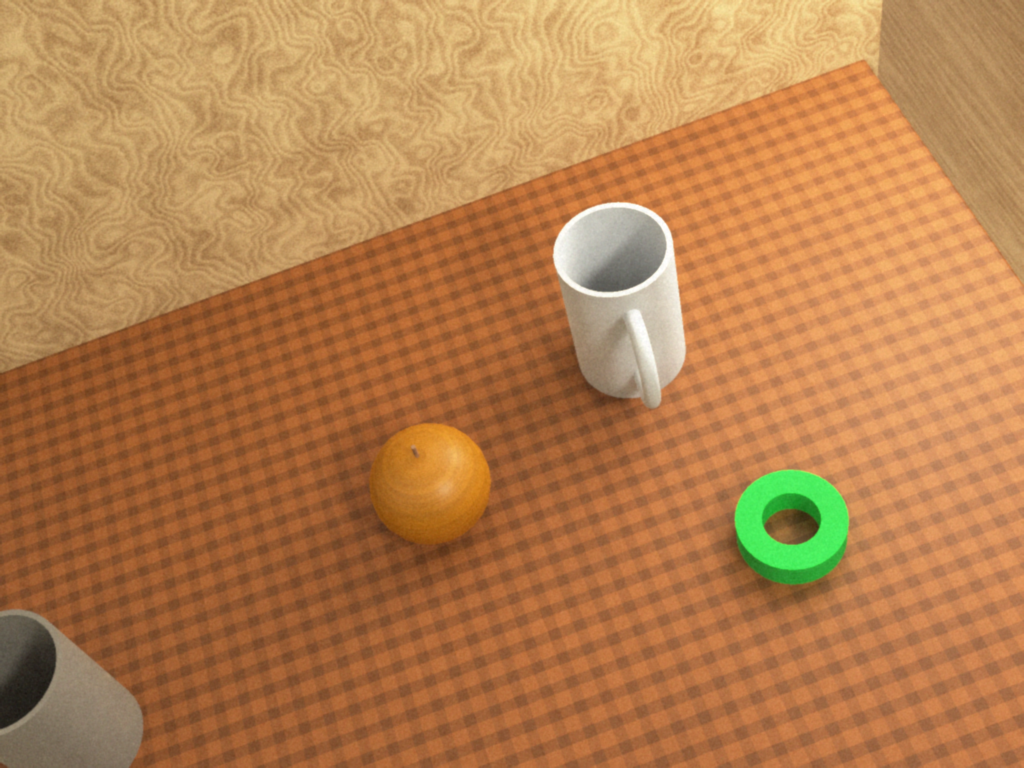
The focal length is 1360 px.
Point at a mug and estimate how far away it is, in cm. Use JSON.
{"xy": [625, 317], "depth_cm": 75.1}
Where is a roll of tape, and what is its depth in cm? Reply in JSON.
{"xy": [802, 498], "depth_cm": 75.3}
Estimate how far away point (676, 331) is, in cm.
79.9
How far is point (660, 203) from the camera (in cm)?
90.5
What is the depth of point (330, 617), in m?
0.781
